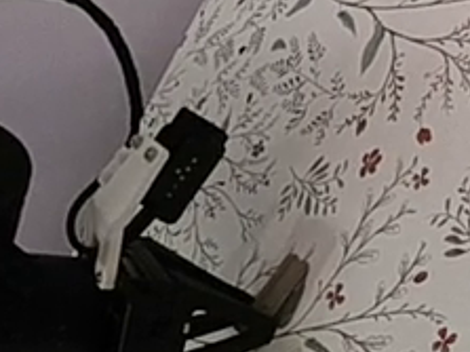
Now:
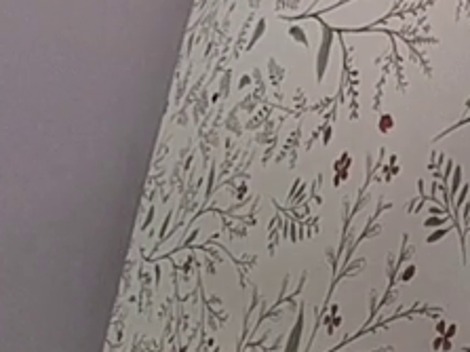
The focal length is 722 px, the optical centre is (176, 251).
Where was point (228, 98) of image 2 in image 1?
[257, 55]
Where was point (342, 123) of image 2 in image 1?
[379, 121]
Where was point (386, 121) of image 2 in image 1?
[425, 134]
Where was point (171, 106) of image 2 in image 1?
[189, 42]
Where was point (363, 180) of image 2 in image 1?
[391, 180]
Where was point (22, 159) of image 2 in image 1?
[31, 57]
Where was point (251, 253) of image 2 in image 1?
[258, 212]
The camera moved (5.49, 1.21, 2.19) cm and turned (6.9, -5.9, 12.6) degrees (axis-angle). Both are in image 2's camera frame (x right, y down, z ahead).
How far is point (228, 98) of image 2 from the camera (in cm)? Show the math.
In image 1: (257, 55)
Lens distortion: too large to triangulate
Estimated depth ≈ 55.4 cm
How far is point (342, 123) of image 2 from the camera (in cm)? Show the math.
In image 1: (379, 121)
Lens distortion: too large to triangulate
Estimated depth ≈ 37.1 cm
